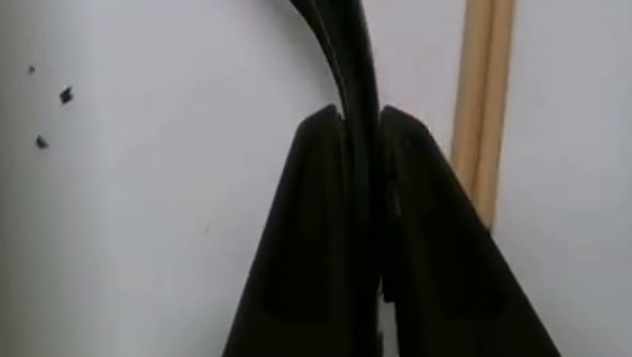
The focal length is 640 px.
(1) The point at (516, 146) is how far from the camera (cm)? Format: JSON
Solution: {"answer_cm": 16.8}
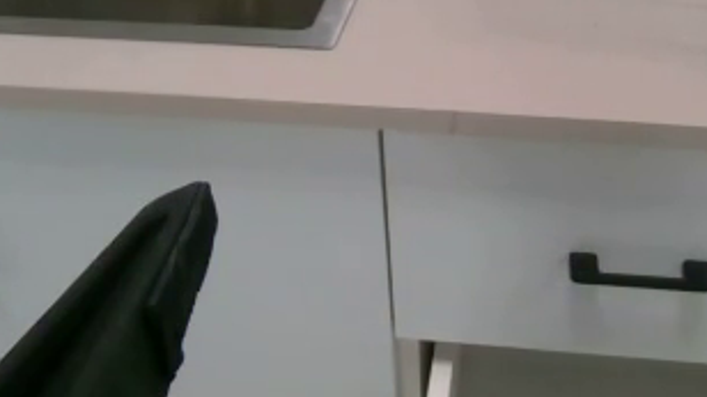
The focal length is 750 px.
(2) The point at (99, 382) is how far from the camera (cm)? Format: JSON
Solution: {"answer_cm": 8.9}
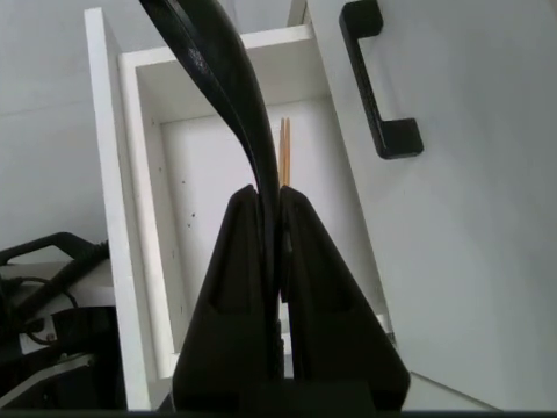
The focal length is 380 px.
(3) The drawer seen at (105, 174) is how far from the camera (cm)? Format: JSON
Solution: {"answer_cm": 31.3}
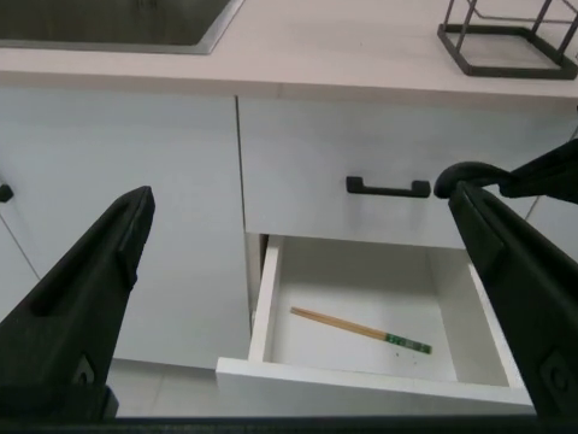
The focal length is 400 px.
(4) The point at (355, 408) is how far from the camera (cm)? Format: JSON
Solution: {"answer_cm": 43.1}
